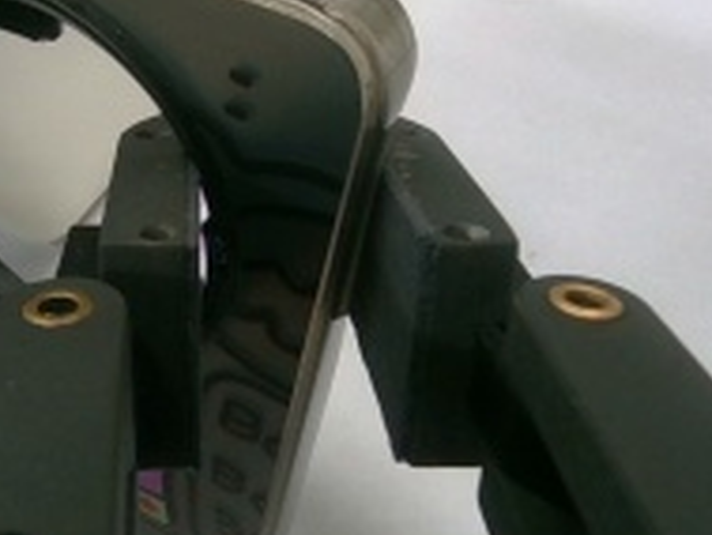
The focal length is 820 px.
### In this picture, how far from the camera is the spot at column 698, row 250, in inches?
about 8.7 in

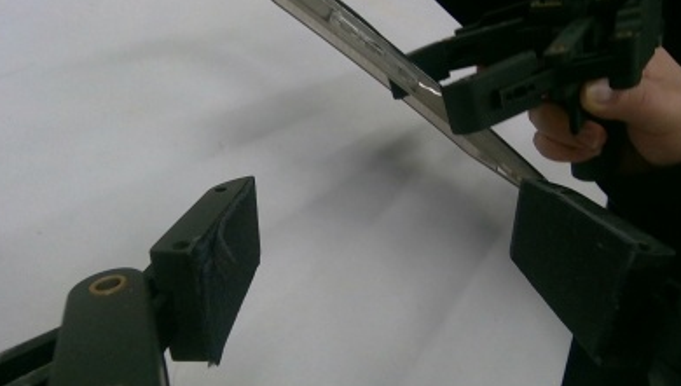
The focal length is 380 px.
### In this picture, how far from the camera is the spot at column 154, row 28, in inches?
about 9.7 in

